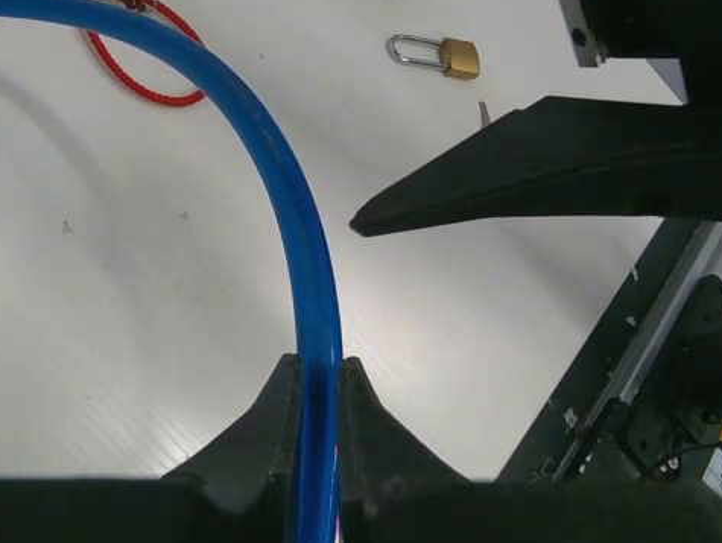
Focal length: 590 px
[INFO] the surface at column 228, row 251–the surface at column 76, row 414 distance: 0.115 meters
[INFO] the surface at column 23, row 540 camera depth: 0.030 meters
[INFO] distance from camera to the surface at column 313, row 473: 0.133 meters
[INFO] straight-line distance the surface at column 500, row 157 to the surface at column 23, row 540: 0.149 meters
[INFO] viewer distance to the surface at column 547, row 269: 0.436 meters
